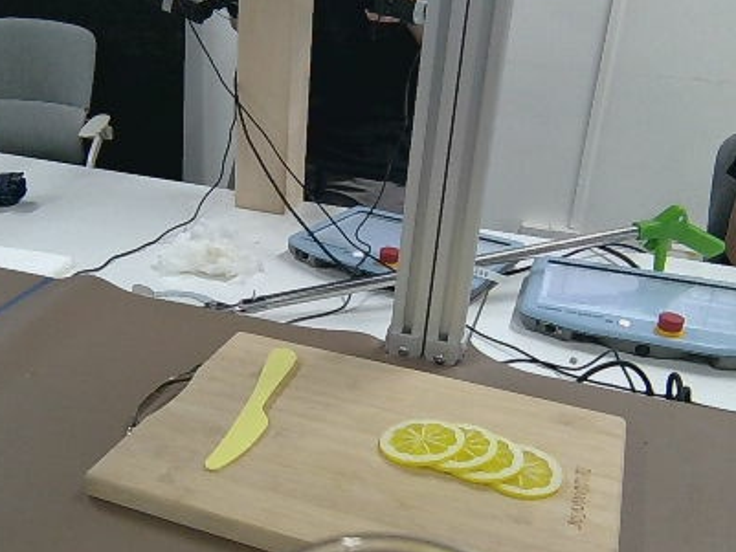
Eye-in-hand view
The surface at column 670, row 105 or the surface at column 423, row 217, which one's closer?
The surface at column 423, row 217 is the nearer one.
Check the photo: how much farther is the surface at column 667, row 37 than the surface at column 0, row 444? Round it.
by 72 inches
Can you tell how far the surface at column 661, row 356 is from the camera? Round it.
I'd estimate 41 inches.
